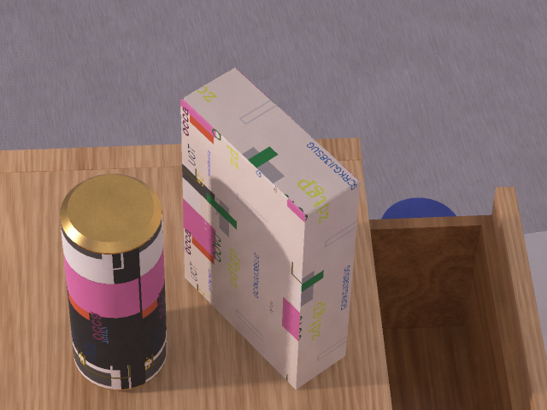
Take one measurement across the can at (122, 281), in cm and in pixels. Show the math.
True size: about 5.2 cm
Endpoints: (66, 284), (164, 279)
Size in the image = sqrt((164 - 66)^2 + (284 - 279)^2) = 98 px
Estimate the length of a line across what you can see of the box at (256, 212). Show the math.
True size: about 13.2 cm
Endpoints: (181, 137), (349, 306)
Size in the image = sqrt((349 - 181)^2 + (306 - 137)^2) = 238 px
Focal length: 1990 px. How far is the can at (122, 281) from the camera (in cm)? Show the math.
Distance = focal length * true size / size in the image = 1990 * 5.2 / 98 = 105.6 cm
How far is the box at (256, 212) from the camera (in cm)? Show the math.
Distance = focal length * true size / size in the image = 1990 * 13.2 / 238 = 110.4 cm
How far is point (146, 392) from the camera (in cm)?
111.7
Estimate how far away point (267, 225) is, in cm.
103.9
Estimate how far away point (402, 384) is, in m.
1.311
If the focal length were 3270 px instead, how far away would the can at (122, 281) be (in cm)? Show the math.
Distance = focal length * true size / size in the image = 3270 * 5.2 / 98 = 173.5 cm
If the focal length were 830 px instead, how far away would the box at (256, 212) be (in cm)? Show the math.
Distance = focal length * true size / size in the image = 830 * 13.2 / 238 = 46.0 cm
